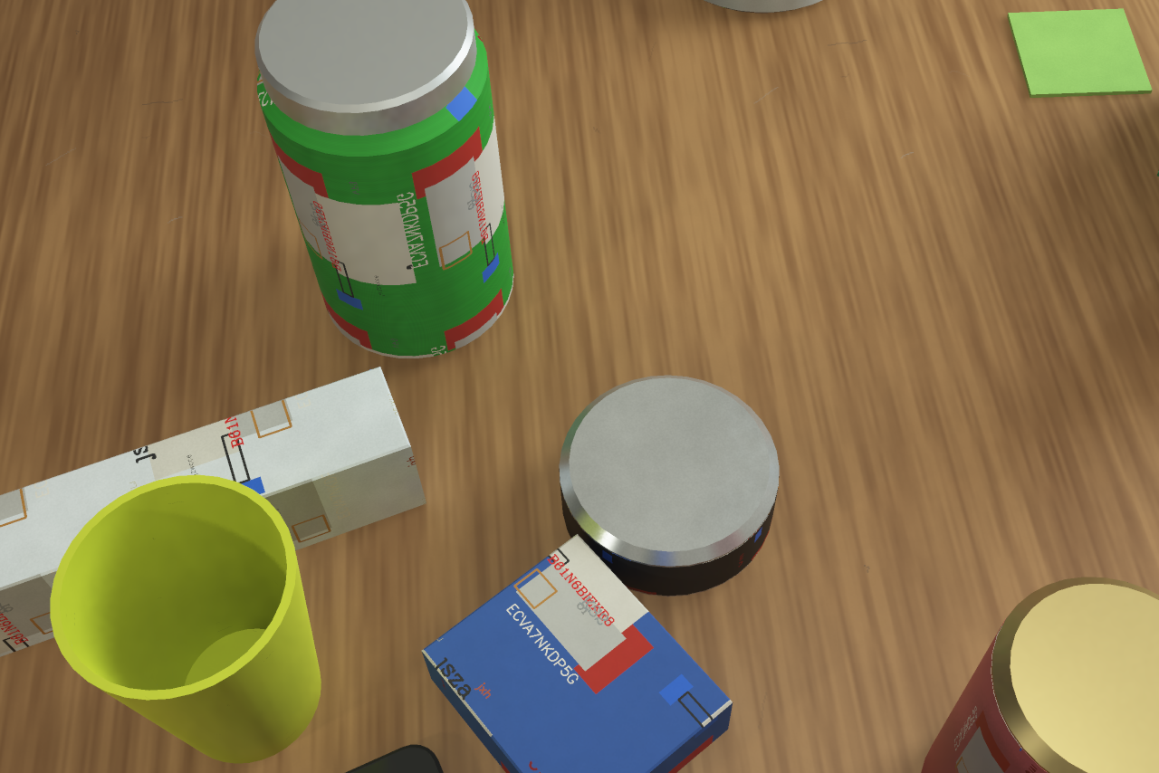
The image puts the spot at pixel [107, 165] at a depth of 65.2 centimeters.
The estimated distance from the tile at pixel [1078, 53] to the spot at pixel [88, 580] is 52.9 centimeters.
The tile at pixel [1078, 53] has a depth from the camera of 66.8 centimeters.
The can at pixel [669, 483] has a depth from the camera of 50.3 centimeters.
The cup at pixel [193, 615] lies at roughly 49.0 centimeters from the camera.
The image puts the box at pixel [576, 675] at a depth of 46.8 centimeters.
